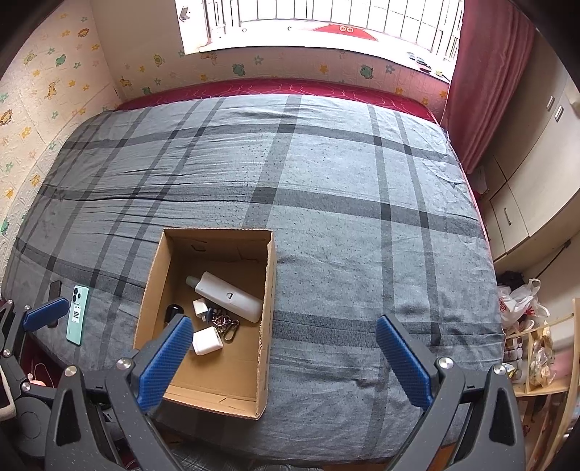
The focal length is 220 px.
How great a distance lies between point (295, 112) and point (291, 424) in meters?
0.887

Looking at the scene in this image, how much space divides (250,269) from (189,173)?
373 mm

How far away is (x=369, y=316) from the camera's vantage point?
0.402 meters

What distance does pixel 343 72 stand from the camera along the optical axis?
0.873 meters

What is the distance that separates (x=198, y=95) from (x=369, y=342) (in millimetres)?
1251

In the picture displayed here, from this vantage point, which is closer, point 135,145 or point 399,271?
point 399,271

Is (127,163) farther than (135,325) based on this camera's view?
Yes

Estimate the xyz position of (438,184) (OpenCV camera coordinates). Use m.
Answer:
(0.473, -0.210, 0.556)

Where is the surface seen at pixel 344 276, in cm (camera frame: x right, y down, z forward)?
(11.8, 5.0, 44.3)

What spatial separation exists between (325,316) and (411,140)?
686 mm

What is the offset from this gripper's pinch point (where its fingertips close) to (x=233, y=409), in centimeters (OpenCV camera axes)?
(-7.6, 18.8, 12.5)

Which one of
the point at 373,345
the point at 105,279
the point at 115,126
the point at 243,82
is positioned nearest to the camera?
the point at 373,345

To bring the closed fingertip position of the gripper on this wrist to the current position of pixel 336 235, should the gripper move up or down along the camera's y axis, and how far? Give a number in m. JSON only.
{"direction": "up", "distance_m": 0.071}

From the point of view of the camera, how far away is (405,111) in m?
0.802

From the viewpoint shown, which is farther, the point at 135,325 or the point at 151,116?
the point at 151,116

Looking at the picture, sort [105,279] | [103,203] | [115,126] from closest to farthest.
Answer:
1. [105,279]
2. [103,203]
3. [115,126]

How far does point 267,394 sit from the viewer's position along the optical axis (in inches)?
12.81

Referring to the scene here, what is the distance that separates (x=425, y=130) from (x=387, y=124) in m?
0.172

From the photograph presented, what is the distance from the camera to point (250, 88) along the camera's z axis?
0.873m

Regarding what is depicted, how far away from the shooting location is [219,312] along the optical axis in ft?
1.337

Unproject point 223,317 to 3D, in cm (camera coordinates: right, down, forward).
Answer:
(-12.0, 12.6, 40.0)

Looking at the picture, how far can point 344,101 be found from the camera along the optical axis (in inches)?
28.39

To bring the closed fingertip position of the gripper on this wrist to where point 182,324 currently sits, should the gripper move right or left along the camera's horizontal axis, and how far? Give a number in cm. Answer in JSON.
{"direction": "left", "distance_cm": 5.5}

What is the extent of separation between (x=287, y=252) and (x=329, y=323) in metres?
0.167

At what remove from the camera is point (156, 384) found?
7.1 centimetres

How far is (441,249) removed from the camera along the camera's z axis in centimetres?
46.1

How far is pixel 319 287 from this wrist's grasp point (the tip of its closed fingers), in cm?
31.1
